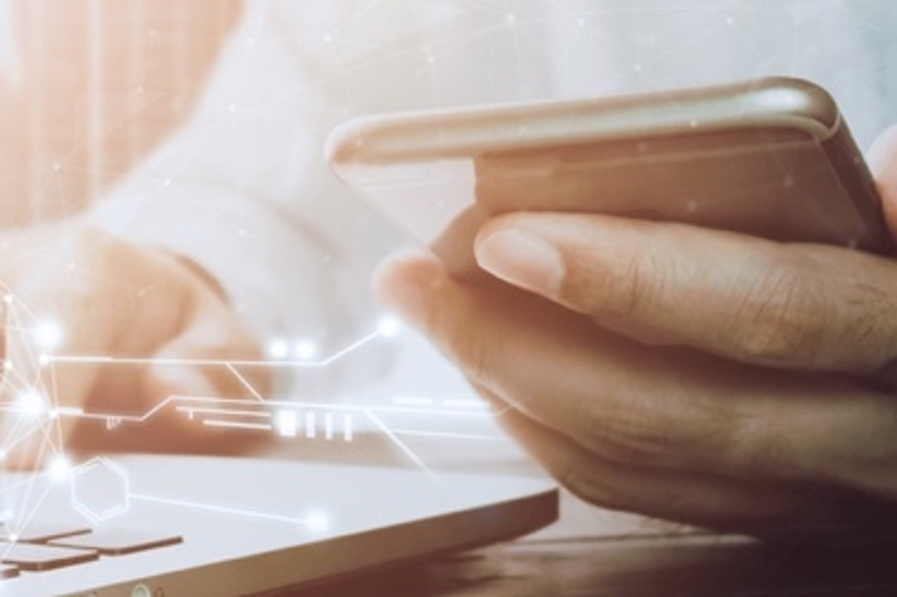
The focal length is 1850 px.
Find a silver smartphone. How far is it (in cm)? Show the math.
Location: (622, 165)
Edge pixels: (329, 160), (862, 165)
Size in pixels = √((862 - 329)² + (165 - 160)²) = 533 px
True size ≈ 11.4 cm
Distance from the camera = focal length × true size / size in pixels = 1850 × 11.4 / 533 = 39.6 cm
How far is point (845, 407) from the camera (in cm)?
49.3
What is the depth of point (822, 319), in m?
0.45
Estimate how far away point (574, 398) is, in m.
0.50
